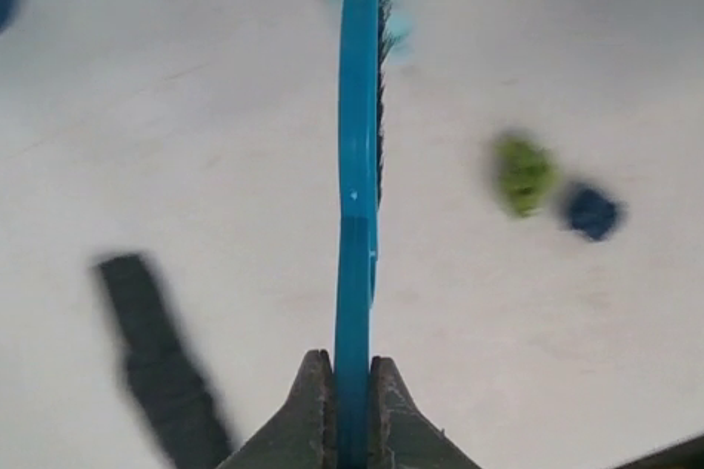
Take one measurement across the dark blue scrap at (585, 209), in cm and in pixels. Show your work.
Real span ~ 3.1 cm
Edges: (568, 199), (614, 226)
Apparent span = sqrt((614 - 568)**2 + (226 - 199)**2) = 53 px
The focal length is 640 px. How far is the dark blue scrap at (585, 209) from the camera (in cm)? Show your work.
Depth = focal length * real span / apparent span = 640 * 3.1 / 53 = 37.4 cm
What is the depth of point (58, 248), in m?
0.363
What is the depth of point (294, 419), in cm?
10.1
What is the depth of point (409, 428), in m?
0.097
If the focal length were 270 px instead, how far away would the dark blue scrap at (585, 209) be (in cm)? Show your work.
Depth = focal length * real span / apparent span = 270 * 3.1 / 53 = 15.8 cm
